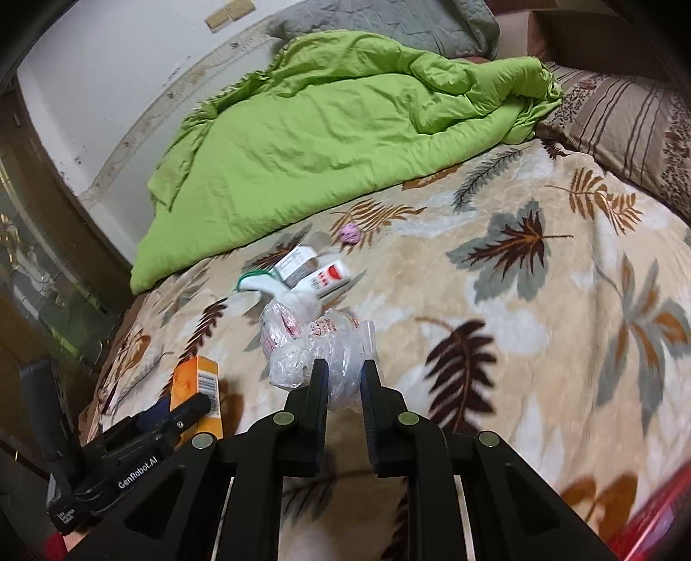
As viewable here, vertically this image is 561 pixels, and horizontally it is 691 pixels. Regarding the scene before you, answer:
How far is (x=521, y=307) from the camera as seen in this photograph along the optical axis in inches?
7.44

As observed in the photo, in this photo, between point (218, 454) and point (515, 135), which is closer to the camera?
point (218, 454)

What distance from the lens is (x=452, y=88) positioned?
379mm

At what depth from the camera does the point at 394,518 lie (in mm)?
128

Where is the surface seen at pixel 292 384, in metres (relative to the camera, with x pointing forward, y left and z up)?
(0.125, 0.024, -0.042)

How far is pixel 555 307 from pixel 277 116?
0.67 m

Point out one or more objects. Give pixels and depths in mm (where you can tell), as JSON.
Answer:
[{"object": "small white bottle", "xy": [331, 278], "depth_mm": 305}, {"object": "crumpled clear plastic bag", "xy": [320, 345]}, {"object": "white carton", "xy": [296, 264], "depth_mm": 320}, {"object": "pink wad", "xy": [350, 233], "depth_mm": 359}, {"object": "striped pillow", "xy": [626, 125]}]

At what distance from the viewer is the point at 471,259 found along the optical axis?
25.5 cm

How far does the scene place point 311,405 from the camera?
0.289ft

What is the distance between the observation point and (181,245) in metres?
0.58

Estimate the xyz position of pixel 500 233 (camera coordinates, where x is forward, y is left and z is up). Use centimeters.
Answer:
(26.0, -18.4, 7.5)

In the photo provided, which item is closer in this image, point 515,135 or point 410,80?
point 515,135

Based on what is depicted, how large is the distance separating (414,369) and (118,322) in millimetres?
1261

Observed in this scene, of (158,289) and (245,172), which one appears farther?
(158,289)

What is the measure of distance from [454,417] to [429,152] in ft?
1.43

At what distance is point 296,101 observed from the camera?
526mm

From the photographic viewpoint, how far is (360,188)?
0.45m

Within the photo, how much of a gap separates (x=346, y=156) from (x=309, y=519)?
1.844 feet
